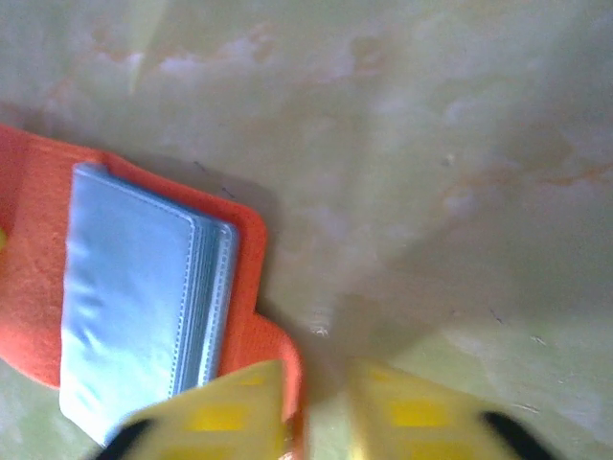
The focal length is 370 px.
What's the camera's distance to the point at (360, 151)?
92mm.

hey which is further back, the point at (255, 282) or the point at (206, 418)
The point at (255, 282).

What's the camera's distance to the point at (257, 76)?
102mm.

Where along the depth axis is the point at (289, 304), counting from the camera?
107mm.

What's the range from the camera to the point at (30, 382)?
181mm.

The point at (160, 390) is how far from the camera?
112mm.

